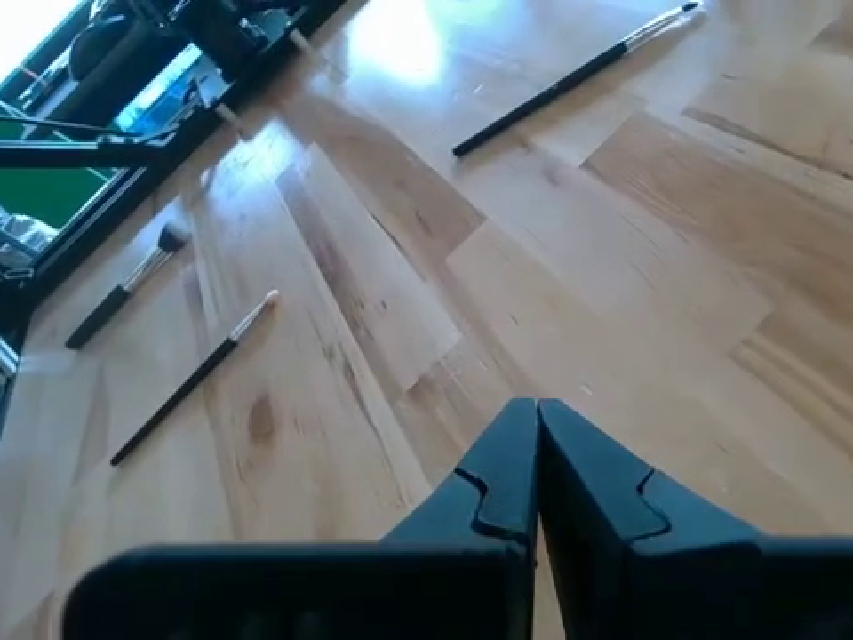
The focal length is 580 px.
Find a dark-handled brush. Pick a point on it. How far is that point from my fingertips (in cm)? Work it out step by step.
Where the fingertips would meet: pixel (542, 422), depth ≈ 10.9 cm
Dark-handled brush: pixel (176, 237), depth ≈ 47.6 cm
Ahead = object depth − fingertip depth = 47.6 − 10.9 = 36.7 cm
Right of the fingertips ≈ -26.7 cm
Down from the fingertips ≈ -9.0 cm
Total distance = √(ahead² + right² + down²) = √(36.7² + (-26.7)² + (-9.0)²) = 46.3 cm
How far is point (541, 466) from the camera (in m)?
0.083
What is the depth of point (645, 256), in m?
0.213
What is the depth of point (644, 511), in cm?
6.5
